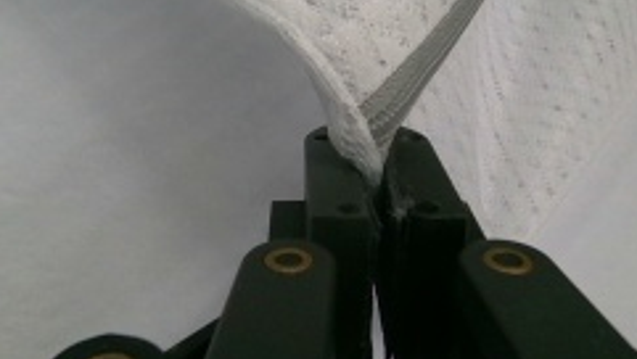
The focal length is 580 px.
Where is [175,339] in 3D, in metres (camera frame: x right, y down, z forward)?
(-0.028, 0.031, 0.111)

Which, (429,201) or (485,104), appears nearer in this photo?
(429,201)

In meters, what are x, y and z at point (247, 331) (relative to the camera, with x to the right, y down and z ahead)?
(-0.008, 0.016, 0.061)

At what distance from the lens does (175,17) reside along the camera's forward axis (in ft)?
0.415

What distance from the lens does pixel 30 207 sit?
4.17 inches

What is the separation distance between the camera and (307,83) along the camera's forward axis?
0.445 feet

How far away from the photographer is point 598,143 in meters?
0.173

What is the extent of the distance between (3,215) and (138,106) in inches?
1.31

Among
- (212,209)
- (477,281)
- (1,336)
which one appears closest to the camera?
(477,281)

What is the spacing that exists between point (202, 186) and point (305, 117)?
30 mm

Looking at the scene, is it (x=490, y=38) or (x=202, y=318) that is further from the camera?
(x=490, y=38)

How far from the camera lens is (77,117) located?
0.371 ft

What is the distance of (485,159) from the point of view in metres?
0.152

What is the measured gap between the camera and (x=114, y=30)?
0.394 ft

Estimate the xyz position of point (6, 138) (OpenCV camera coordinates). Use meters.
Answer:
(-0.059, -0.008, 0.107)

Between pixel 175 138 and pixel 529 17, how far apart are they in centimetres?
11.6

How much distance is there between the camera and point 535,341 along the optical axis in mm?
59

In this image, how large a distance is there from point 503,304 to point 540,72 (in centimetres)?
12.3

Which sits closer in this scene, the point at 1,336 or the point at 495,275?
the point at 495,275

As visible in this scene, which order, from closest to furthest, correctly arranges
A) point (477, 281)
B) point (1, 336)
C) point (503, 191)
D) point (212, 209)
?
1. point (477, 281)
2. point (1, 336)
3. point (212, 209)
4. point (503, 191)

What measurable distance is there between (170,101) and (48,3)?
0.032 m

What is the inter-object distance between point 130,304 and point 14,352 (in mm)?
21

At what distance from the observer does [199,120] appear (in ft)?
0.405
